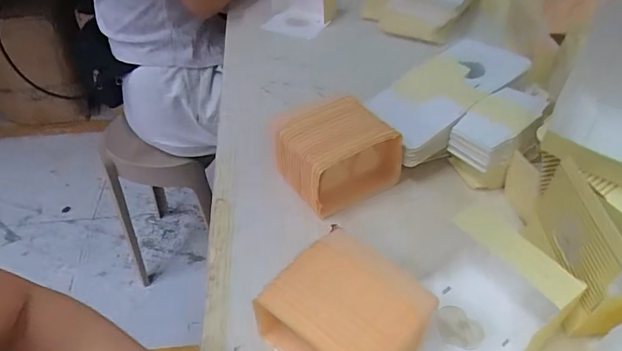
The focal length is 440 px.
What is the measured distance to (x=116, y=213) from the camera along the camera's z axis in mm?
1414

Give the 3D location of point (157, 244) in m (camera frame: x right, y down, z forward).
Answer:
(-0.465, 0.208, 1.332)

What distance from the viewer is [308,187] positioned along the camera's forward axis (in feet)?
1.320

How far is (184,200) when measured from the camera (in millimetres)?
1431

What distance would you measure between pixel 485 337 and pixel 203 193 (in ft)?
2.313

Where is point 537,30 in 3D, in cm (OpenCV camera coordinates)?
(28.6, -18.2, 55.6)

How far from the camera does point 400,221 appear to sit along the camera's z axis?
0.423 metres

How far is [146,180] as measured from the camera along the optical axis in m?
0.978

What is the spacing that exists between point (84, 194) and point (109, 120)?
1.189ft

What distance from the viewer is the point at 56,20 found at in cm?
157.3

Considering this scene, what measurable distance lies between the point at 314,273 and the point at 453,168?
22.6 cm

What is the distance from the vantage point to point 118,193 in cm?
100.3

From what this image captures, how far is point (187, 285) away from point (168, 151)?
19.18 inches

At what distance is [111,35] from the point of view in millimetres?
788

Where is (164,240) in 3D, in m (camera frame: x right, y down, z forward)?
(-0.448, 0.199, 1.343)

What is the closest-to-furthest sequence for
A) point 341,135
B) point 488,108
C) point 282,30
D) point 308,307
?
1. point 308,307
2. point 341,135
3. point 488,108
4. point 282,30

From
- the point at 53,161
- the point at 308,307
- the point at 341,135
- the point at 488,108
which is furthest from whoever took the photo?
the point at 53,161

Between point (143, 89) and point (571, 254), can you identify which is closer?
point (571, 254)

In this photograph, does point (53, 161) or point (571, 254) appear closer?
point (571, 254)

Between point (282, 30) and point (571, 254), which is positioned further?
point (282, 30)

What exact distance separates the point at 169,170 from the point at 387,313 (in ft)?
2.468

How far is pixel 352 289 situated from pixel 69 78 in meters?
1.735

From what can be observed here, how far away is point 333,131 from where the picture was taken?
41.5 centimetres
